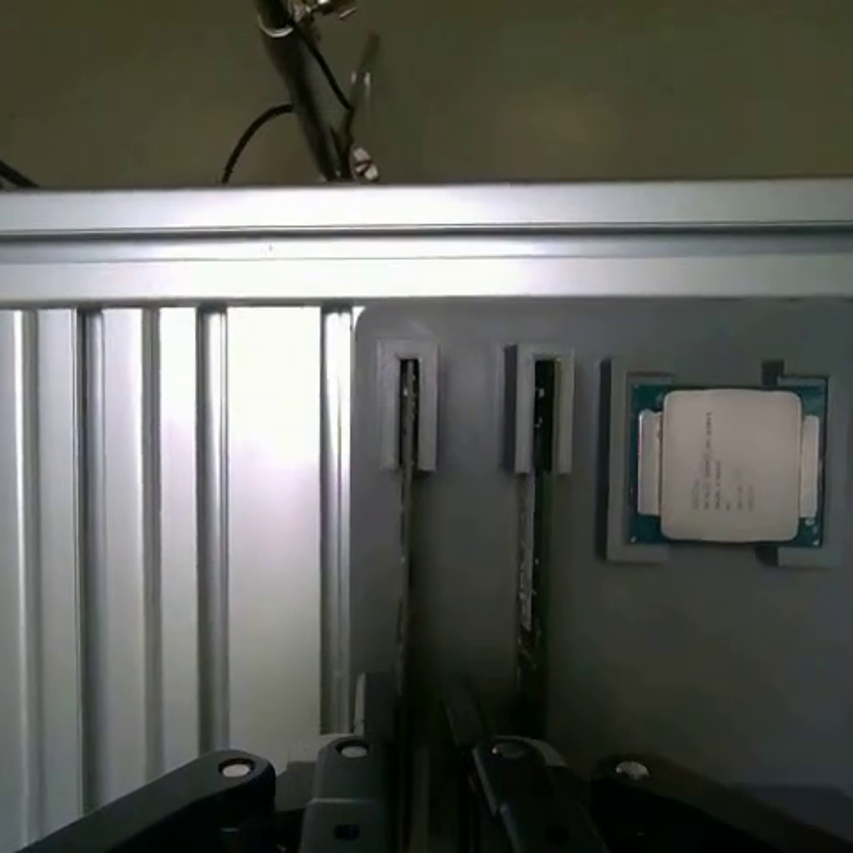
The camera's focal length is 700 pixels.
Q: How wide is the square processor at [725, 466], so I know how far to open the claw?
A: about 5 centimeters
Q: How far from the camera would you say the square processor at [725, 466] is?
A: about 19 centimeters
